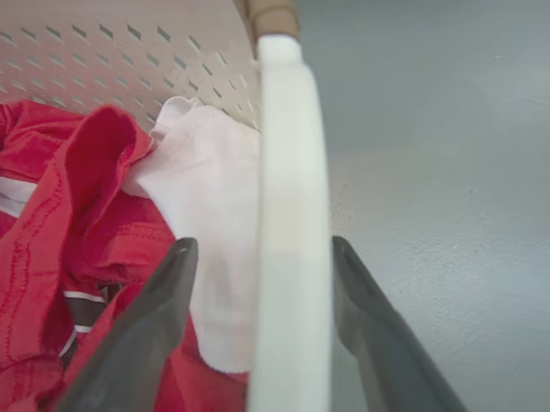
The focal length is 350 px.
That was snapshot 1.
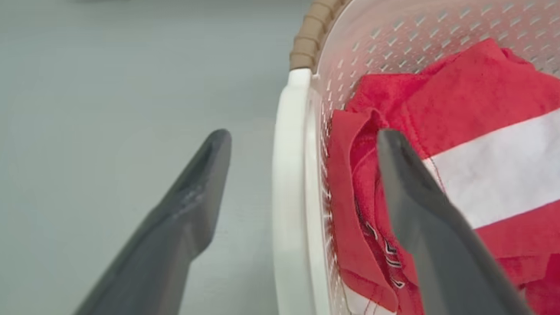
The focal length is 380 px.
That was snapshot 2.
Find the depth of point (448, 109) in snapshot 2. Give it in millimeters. It's 182 mm away.
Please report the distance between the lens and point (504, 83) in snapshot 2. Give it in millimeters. 171 mm from the camera.
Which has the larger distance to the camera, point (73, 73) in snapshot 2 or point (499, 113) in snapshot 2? That's point (73, 73) in snapshot 2.
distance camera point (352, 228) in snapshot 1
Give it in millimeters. I'd estimate 222 mm.
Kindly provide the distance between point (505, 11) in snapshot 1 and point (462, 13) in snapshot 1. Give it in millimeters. About 27 mm apart.
